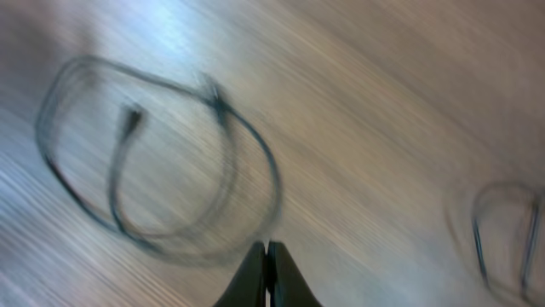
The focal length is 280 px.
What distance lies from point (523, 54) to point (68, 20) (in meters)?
0.421

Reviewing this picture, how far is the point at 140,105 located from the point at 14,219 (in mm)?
168

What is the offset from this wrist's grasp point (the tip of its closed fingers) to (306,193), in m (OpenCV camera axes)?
(0.034, 0.002, 0.159)

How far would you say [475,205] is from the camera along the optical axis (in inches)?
9.77

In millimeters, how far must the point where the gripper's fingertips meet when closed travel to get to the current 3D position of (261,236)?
168

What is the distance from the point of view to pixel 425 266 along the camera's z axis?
25.1 centimetres

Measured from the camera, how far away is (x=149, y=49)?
259 mm

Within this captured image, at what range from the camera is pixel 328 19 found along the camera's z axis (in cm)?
25.1

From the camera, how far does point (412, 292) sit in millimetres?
251

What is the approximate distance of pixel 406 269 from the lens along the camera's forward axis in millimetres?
251

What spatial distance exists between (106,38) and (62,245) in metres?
0.203

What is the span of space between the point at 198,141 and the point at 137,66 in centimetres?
9.3

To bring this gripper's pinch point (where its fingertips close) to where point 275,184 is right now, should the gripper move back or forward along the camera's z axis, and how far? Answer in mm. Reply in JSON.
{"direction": "forward", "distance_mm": 160}

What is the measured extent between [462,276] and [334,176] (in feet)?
0.488

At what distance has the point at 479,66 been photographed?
246 millimetres

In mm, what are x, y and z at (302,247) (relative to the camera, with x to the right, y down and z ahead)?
(30, 88, 255)

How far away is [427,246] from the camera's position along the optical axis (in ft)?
0.821

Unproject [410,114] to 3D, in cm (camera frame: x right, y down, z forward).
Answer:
(12.8, -3.4, 24.9)

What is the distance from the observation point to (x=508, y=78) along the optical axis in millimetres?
245

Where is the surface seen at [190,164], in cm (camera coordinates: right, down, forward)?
(-7.4, 1.1, 25.8)

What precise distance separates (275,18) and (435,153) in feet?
0.628

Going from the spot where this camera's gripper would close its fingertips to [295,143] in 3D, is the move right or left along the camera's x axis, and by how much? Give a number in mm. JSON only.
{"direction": "right", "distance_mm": 24}
